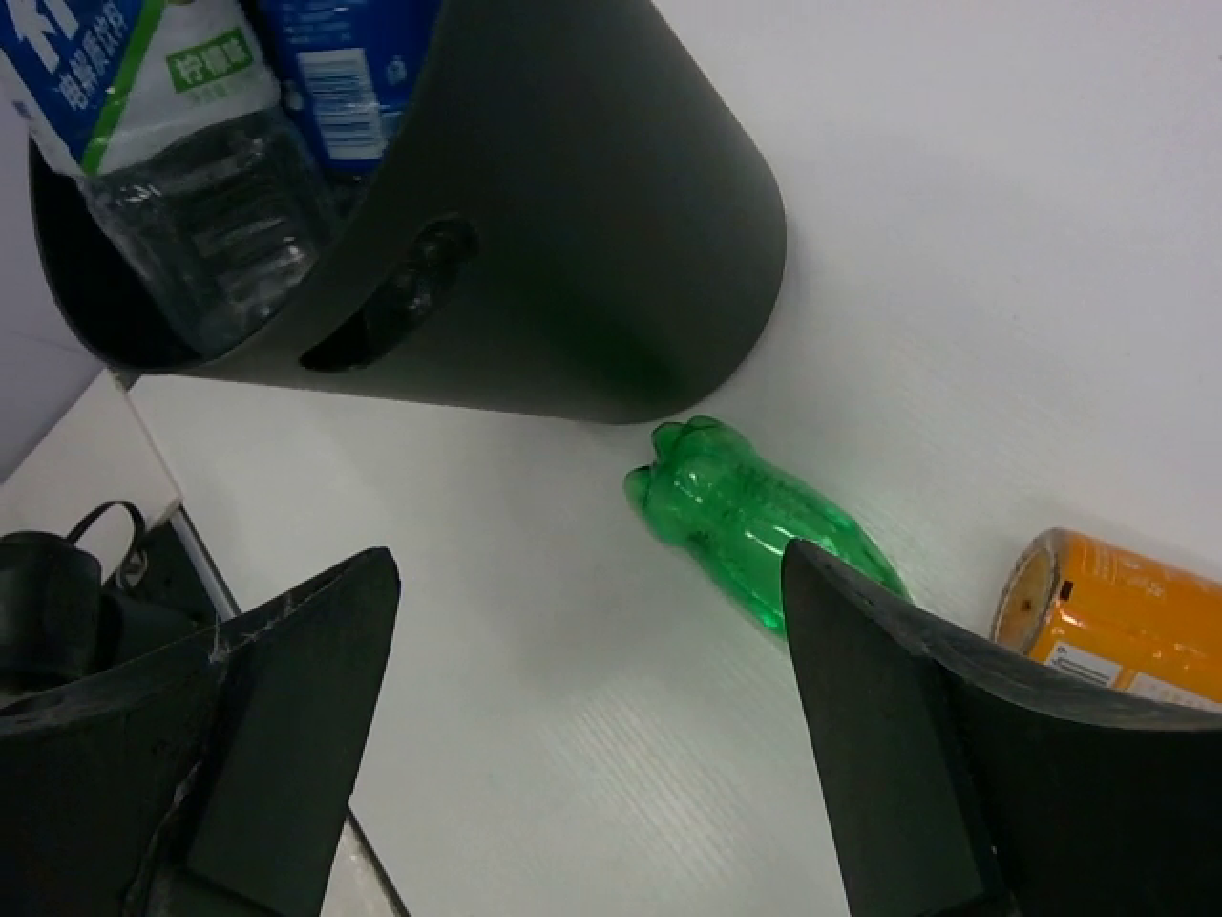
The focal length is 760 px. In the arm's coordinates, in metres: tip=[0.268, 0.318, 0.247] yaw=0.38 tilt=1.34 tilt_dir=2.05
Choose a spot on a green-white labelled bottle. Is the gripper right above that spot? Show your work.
Green-white labelled bottle: at (134, 106)
Spot straight below the gripper: (798, 702)
Gap right in the picture ~ -0.114 m
Gap up in the picture ~ 0.128 m
Picture right, in the arm's axes = (cos(yaw), sin(yaw)) = (cos(0.38), sin(0.38)) = (0.929, 0.371)
Picture up, in the arm's axes = (-sin(yaw), cos(yaw)) = (-0.371, 0.929)
Move = gap right * picture right + gap up * picture up = -0.114 * (0.929, 0.371) + 0.128 * (-0.371, 0.929) = (-0.153, 0.077) m
Target = tip + move = (0.268, 0.318) + (-0.153, 0.077) = (0.115, 0.395) m
Length of the move = sqrt((-0.153)**2 + 0.077**2) = 0.171 m
Lined up (within 0.02 m)? 0.171 >= 0.02, so no
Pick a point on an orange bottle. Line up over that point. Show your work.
Orange bottle: at (1127, 612)
Spot straight below the gripper: (798, 702)
Gap right in the picture ~ 0.119 m
Gap up in the picture ~ 0.012 m
Picture right, in the arm's axes = (cos(yaw), sin(yaw)) = (cos(0.38), sin(0.38)) = (0.929, 0.371)
Picture up, in the arm's axes = (-sin(yaw), cos(yaw)) = (-0.371, 0.929)
Move = gap right * picture right + gap up * picture up = 0.119 * (0.929, 0.371) + 0.012 * (-0.371, 0.929) = (0.106, 0.055) m
Target = tip + move = (0.268, 0.318) + (0.106, 0.055) = (0.374, 0.373) m
Length of the move = sqrt(0.106**2 + 0.055**2) = 0.119 m
Lined up before the move (within 0.02 m)? 0.119 >= 0.02, so no
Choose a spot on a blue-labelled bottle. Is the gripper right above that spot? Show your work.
Blue-labelled bottle: at (344, 67)
Spot straight below the gripper: (798, 702)
Gap right in the picture ~ -0.069 m
Gap up in the picture ~ 0.154 m
Picture right, in the arm's axes = (cos(yaw), sin(yaw)) = (cos(0.38), sin(0.38)) = (0.929, 0.371)
Picture up, in the arm's axes = (-sin(yaw), cos(yaw)) = (-0.371, 0.929)
Move = gap right * picture right + gap up * picture up = -0.069 * (0.929, 0.371) + 0.154 * (-0.371, 0.929) = (-0.121, 0.117) m
Target = tip + move = (0.268, 0.318) + (-0.121, 0.117) = (0.147, 0.435) m
Length of the move = sqrt((-0.121)**2 + 0.117**2) = 0.168 m
Lined up (within 0.02 m)? 0.168 >= 0.02, so no
